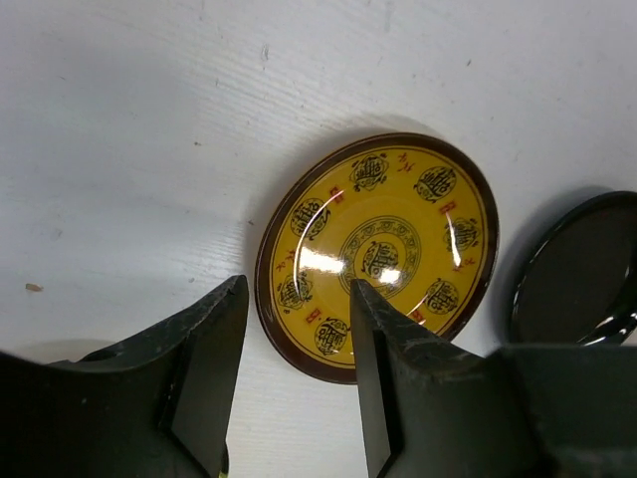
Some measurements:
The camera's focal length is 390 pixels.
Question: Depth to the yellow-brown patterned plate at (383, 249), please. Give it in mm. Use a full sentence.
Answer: The distance from the camera to the yellow-brown patterned plate at (383, 249) is 231 millimeters.

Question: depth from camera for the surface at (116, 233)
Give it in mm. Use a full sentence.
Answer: The surface at (116, 233) appears at a camera distance of 186 millimeters.

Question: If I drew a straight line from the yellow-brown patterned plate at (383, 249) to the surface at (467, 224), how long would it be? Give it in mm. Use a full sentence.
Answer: The straight-line distance between the yellow-brown patterned plate at (383, 249) and the surface at (467, 224) is 55 millimeters.

